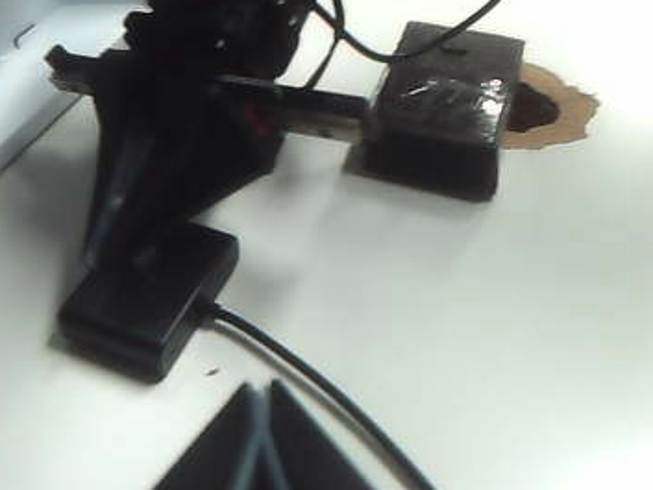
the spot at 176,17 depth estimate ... 0.332 meters.
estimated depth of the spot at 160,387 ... 0.337 meters.
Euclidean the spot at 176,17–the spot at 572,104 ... 0.246 meters.
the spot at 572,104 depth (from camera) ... 0.478 meters.
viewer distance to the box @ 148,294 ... 0.341 meters.
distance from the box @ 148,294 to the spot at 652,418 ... 0.203 meters.
